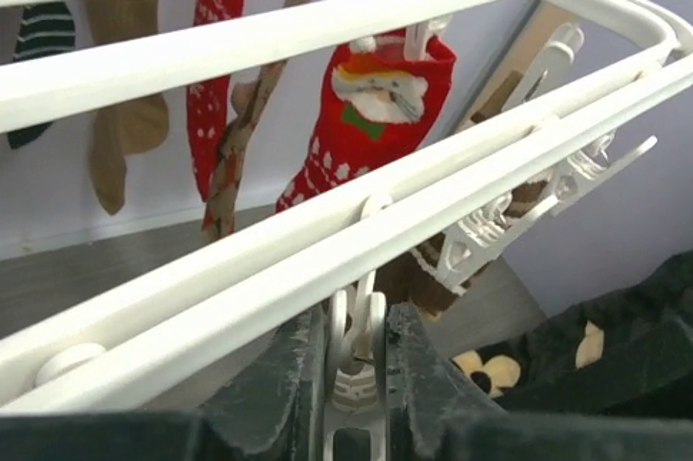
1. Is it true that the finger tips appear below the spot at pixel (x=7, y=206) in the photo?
Yes.
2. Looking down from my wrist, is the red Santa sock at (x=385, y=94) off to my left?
No
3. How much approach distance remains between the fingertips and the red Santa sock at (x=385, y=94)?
That'd be 22.3 centimetres.
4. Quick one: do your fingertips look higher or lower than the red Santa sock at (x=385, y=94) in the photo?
In the photo, the fingertips appear lower than the red Santa sock at (x=385, y=94).
